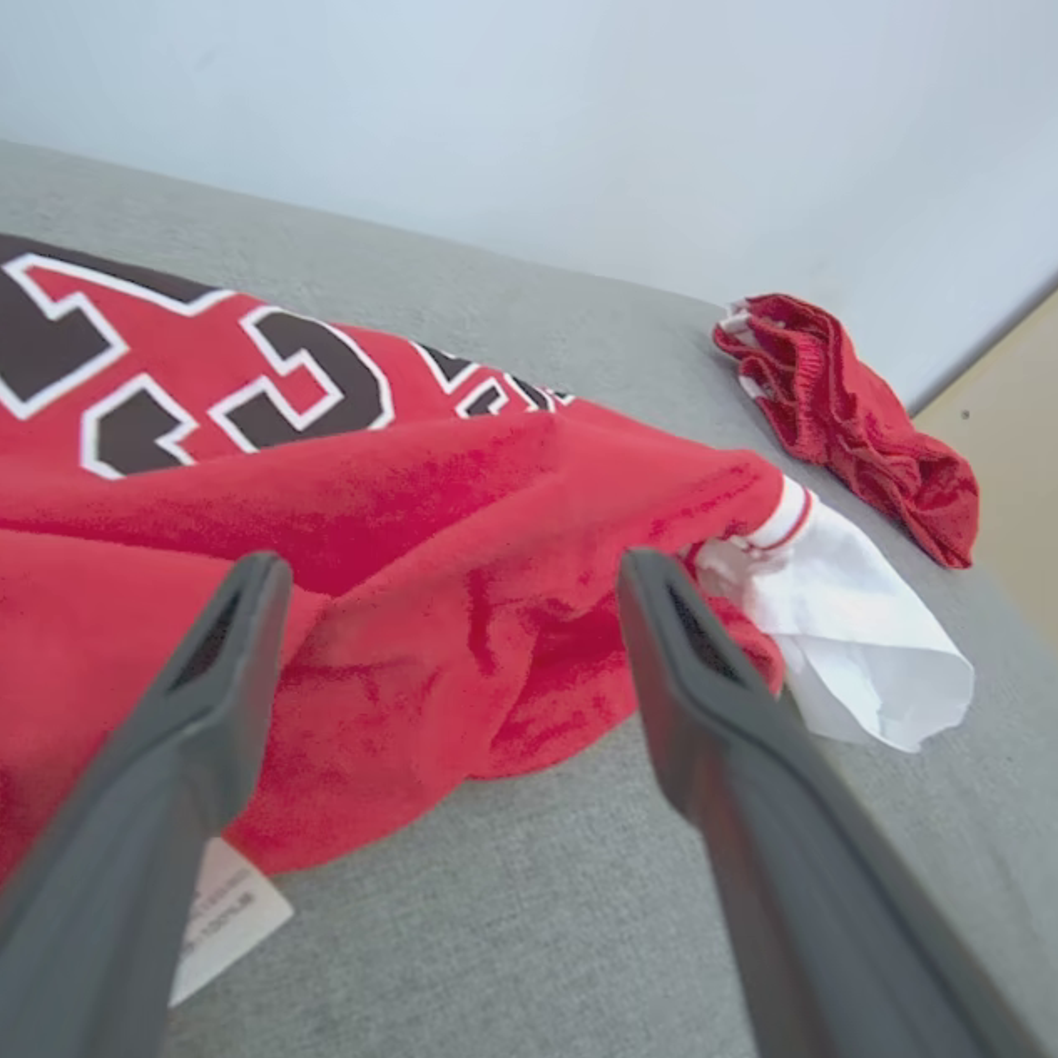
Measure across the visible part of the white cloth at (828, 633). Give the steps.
Physical size: about 4.9 cm
Edge pixels: (787, 665), (901, 578)
Apparent size = sqrt((901 - 787)^2 + (665 - 578)^2) = 143 px
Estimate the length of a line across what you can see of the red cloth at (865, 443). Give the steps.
Physical size: about 19.7 cm
Edge pixels: (744, 311), (970, 557)
Apparent size = sqrt((970 - 744)^2 + (557 - 311)^2) = 334 px
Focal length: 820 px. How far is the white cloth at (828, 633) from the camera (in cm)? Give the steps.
Distance = focal length * physical size / apparent size = 820 * 4.9 / 143 = 28.1 cm
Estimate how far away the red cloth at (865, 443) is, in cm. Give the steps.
Distance = focal length * physical size / apparent size = 820 * 19.7 / 334 = 48.4 cm
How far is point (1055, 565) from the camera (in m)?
1.168
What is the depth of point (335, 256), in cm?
38.7
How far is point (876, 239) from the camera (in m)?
0.953
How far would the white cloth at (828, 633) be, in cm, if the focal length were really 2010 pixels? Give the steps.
Distance = focal length * physical size / apparent size = 2010 * 4.9 / 143 = 68.9 cm
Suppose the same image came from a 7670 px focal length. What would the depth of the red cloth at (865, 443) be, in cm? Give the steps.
Distance = focal length * physical size / apparent size = 7670 * 19.7 / 334 = 452.4 cm
